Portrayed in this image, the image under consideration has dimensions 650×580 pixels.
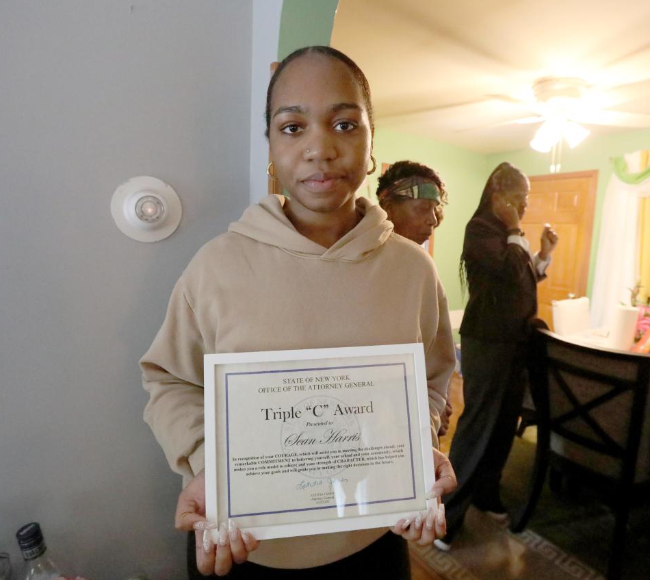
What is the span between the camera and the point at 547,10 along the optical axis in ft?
5.14

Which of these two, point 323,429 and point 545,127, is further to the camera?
point 545,127

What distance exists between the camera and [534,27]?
5.59 feet

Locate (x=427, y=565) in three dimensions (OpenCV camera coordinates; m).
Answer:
(0.40, 1.07, 1.52)

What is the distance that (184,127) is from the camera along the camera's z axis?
816mm

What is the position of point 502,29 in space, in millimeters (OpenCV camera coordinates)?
(779, -1141, 1717)

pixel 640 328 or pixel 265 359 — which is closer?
pixel 265 359

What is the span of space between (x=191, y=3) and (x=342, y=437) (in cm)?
87

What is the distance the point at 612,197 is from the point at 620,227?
28 cm

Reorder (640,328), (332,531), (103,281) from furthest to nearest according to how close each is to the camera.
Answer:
(640,328)
(103,281)
(332,531)

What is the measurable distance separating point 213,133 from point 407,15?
1198mm

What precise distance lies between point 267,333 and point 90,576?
77 cm

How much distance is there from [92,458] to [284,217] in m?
0.67

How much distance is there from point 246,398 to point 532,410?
66.8 inches

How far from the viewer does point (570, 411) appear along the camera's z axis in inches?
57.8

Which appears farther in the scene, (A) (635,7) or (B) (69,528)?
(A) (635,7)

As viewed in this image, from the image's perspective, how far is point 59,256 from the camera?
750mm

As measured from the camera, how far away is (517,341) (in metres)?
1.60

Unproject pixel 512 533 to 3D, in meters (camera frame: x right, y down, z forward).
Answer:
(0.81, 1.05, 1.69)

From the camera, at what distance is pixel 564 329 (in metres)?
2.78

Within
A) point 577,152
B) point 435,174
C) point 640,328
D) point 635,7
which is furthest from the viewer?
point 577,152

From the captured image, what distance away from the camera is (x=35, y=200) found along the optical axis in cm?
72

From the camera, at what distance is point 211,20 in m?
0.81
